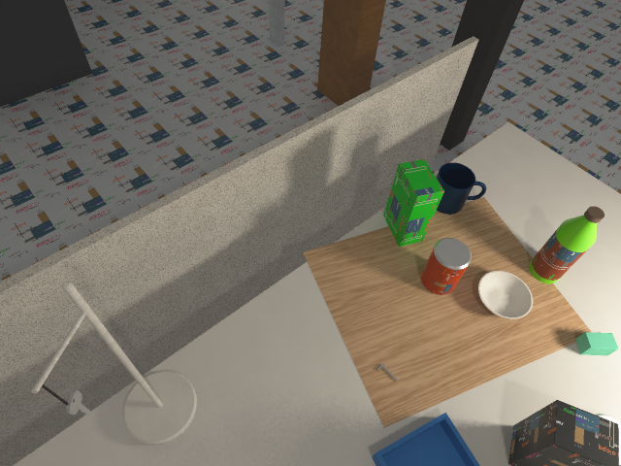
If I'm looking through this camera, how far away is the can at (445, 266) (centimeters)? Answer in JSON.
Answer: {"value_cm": 84.9}
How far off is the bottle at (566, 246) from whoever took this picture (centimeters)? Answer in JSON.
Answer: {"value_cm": 86.5}
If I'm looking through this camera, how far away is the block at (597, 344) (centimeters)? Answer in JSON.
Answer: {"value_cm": 84.4}
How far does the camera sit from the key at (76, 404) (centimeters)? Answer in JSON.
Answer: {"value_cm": 46.1}
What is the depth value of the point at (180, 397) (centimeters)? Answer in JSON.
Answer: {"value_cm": 77.5}
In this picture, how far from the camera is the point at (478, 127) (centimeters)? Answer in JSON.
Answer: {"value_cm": 227.0}
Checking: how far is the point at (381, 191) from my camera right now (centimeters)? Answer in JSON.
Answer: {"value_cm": 148.0}
